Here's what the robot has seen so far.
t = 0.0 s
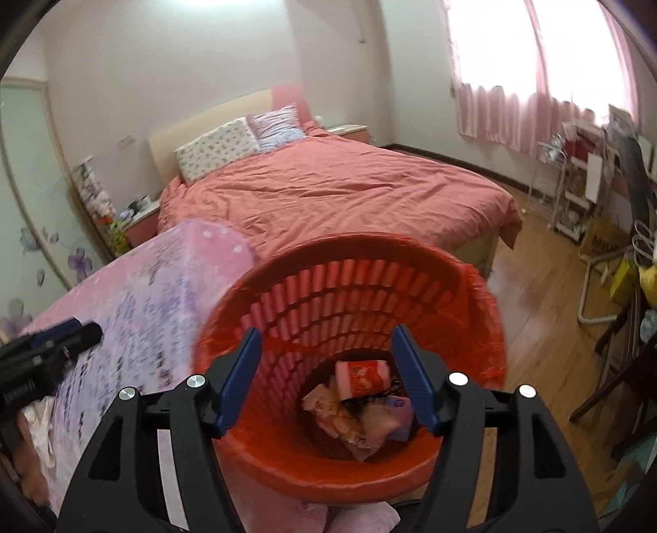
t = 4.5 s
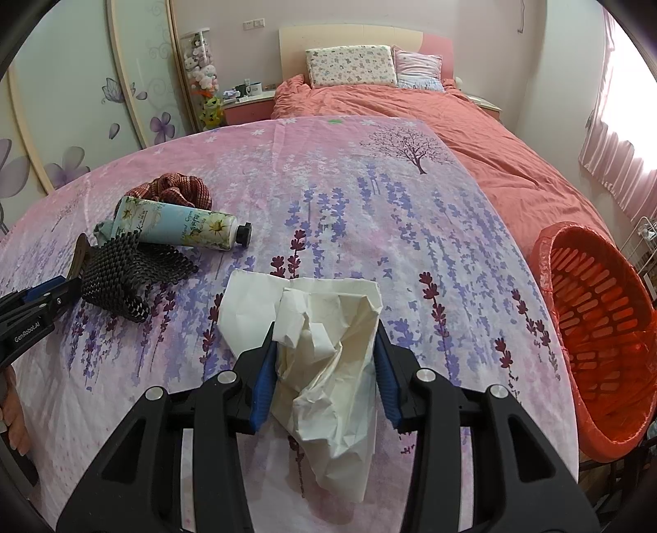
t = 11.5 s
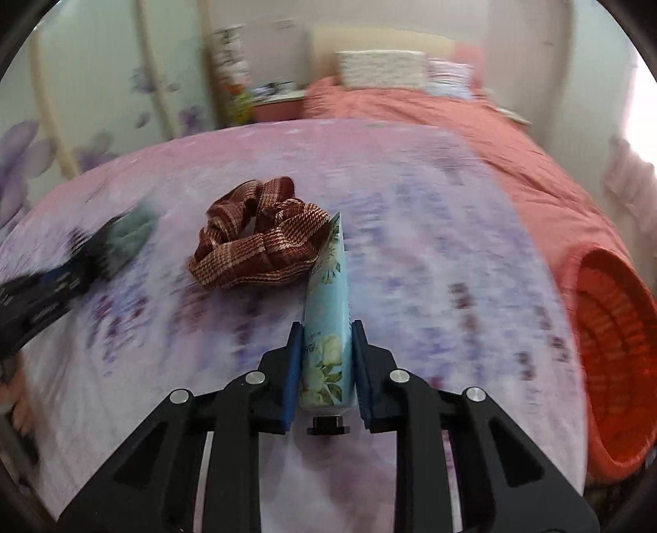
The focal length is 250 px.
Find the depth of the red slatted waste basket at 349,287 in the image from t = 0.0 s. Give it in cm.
33.4 cm.
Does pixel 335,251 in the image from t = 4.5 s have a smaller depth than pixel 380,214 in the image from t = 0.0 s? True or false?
True.
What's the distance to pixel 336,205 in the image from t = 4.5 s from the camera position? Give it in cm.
19.3 cm.
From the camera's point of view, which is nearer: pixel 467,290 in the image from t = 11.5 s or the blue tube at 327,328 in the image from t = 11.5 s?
The blue tube at 327,328 in the image from t = 11.5 s.
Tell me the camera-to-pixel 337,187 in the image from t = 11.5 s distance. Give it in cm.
21.9 cm.
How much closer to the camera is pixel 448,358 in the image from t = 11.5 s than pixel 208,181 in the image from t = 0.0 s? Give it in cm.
147.9 cm.
